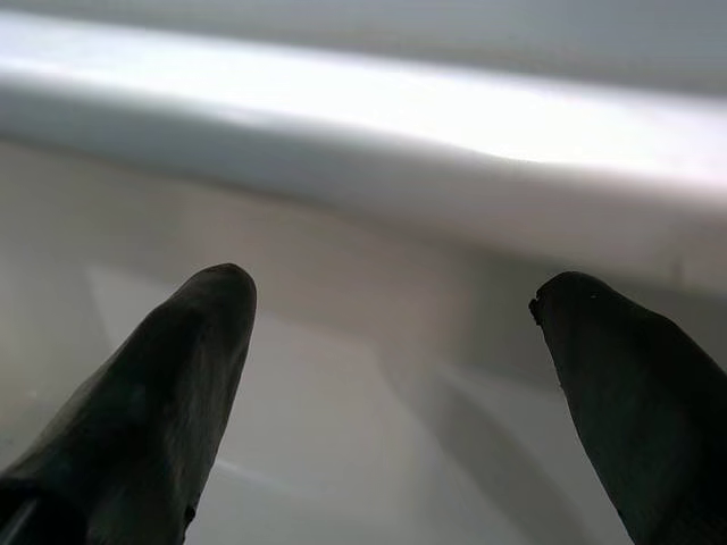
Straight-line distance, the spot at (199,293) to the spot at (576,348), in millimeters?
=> about 68mm
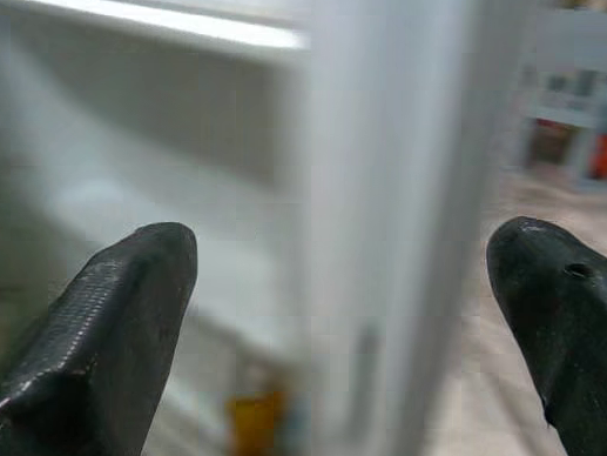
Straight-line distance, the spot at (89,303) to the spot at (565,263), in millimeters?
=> about 73mm
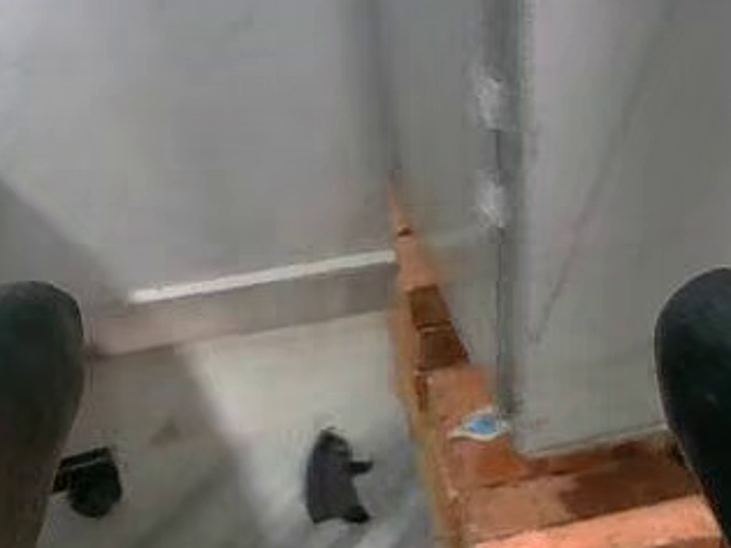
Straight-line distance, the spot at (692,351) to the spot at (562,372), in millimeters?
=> about 629mm
